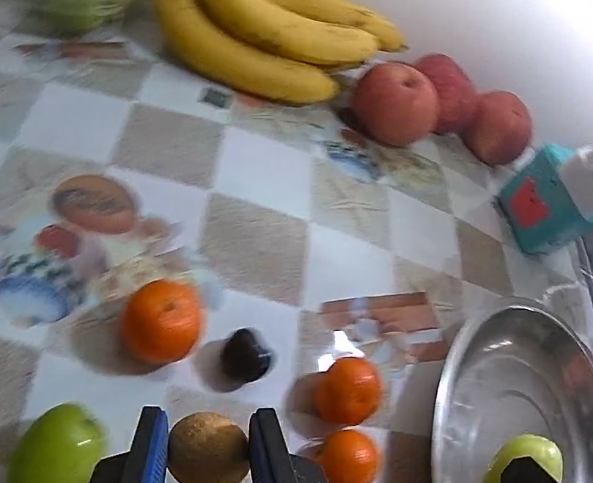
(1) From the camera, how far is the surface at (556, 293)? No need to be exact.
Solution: 39 cm.
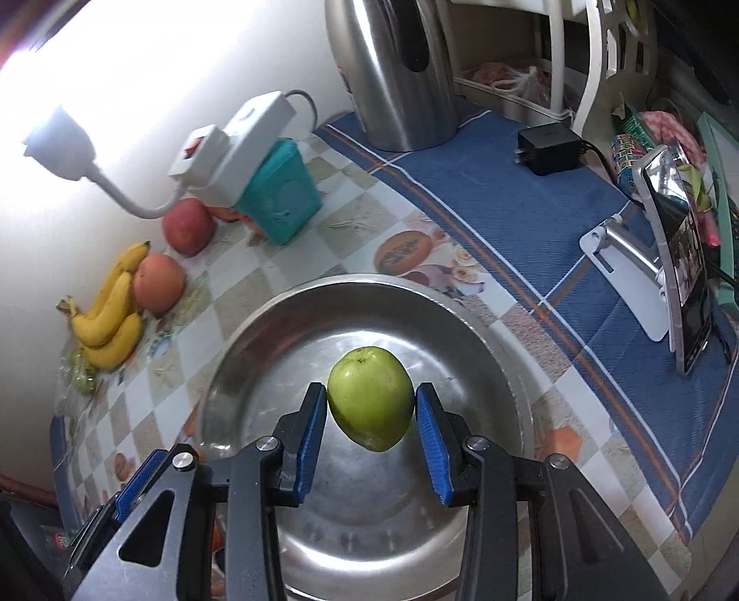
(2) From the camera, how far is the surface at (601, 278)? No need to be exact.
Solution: 17 cm.
